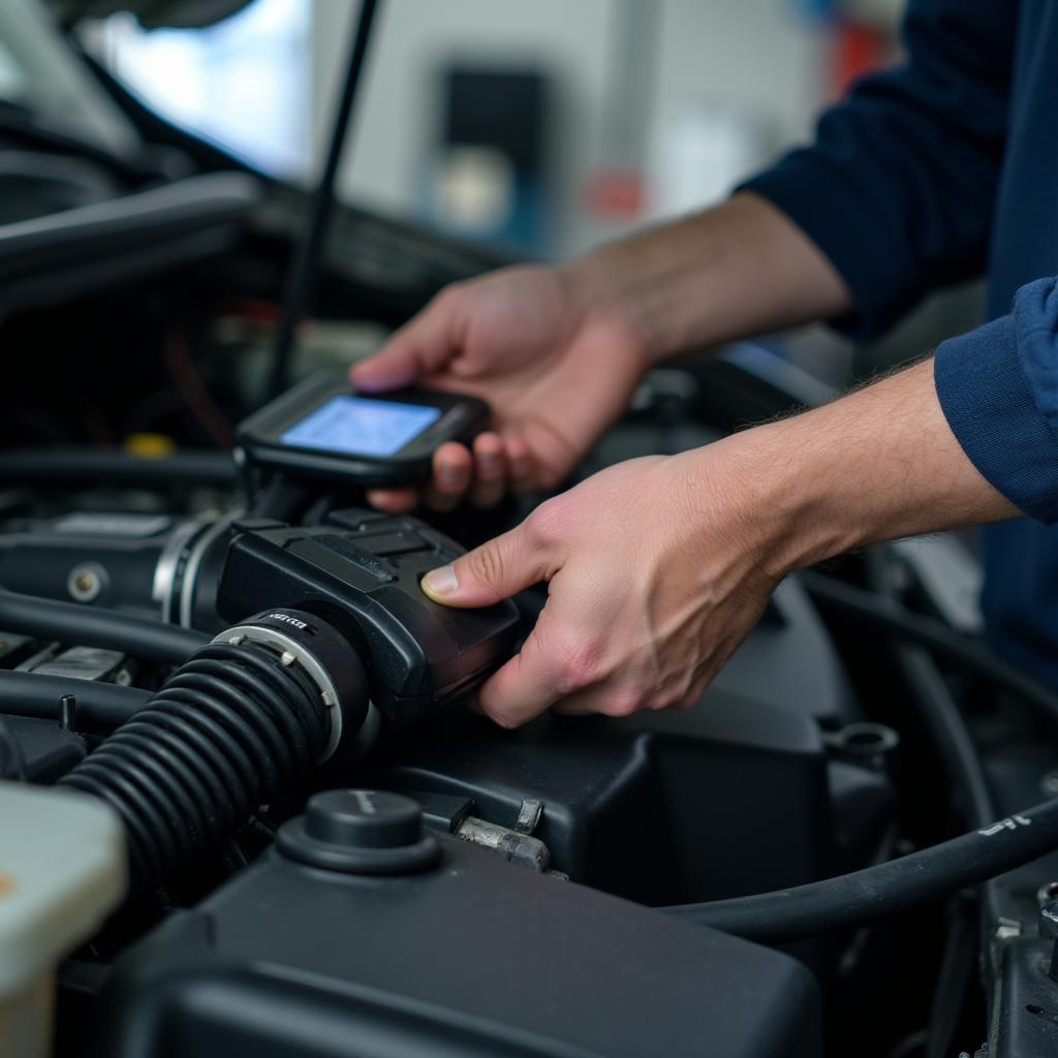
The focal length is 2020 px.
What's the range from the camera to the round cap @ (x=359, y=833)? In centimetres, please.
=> About 88.7 cm from the camera.
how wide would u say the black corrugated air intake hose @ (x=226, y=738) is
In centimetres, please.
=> Approximately 7.3 cm.
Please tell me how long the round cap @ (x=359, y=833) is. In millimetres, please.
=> It comes to about 68 mm.
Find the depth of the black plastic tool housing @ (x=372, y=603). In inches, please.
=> Maybe 40.0 in.
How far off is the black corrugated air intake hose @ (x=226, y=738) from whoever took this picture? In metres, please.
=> Depth: 0.917 m.
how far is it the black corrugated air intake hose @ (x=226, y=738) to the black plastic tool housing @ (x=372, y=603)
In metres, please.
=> approx 0.128 m
